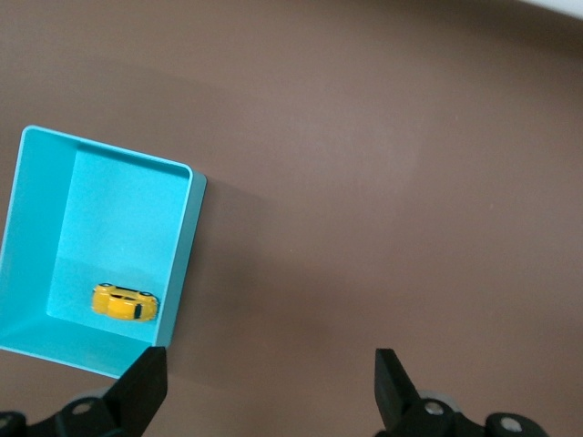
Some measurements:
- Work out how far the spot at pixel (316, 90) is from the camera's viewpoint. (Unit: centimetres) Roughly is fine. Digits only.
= 55
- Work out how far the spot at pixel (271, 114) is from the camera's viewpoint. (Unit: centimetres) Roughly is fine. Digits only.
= 56
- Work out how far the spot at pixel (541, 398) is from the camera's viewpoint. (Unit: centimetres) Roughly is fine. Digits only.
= 58
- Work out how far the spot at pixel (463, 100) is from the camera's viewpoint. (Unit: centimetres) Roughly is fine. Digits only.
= 54
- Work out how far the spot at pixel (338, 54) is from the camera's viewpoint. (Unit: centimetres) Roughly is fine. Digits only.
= 54
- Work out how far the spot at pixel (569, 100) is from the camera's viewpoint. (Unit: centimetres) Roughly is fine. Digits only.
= 54
